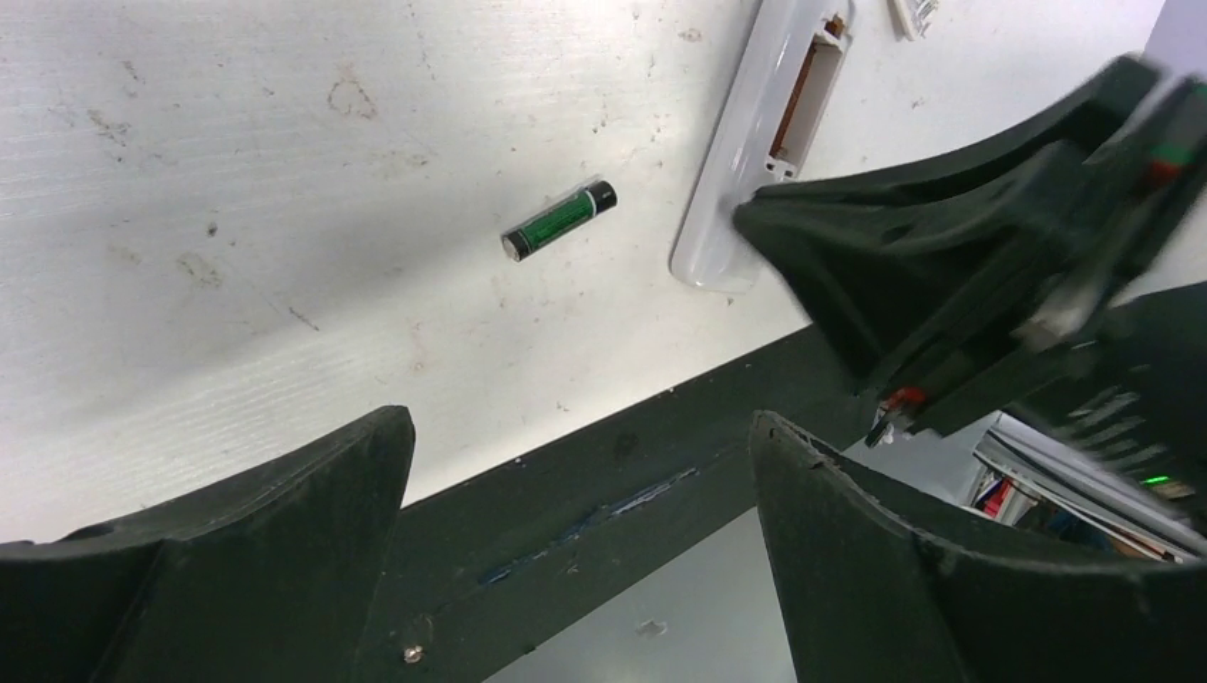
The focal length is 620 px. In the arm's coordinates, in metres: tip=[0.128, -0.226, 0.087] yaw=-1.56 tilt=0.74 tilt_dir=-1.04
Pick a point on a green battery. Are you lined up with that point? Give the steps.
Green battery: at (592, 199)
Going straight down, the gripper lands at: (436, 302)
Offset right in the image ≈ 0.058 m
Offset up in the image ≈ 0.025 m
Image right, in the arm's axes = (cos(yaw), sin(yaw)) = (cos(-1.56), sin(-1.56)) = (0.011, -1.000)
Image up, in the arm's axes = (-sin(yaw), cos(yaw)) = (1.000, 0.011)
Move = offset right × image right + offset up × image up = 0.058 × (0.011, -1.000) + 0.025 × (1.000, 0.011) = (0.026, -0.058) m
New position = tip + move = (0.128, -0.226) + (0.026, -0.058) = (0.154, -0.284) m
Distance to move = √(0.026² + (-0.058)²) = 0.064 m
Lined up (within 0.02 m)? 0.064 ≥ 0.02, so no
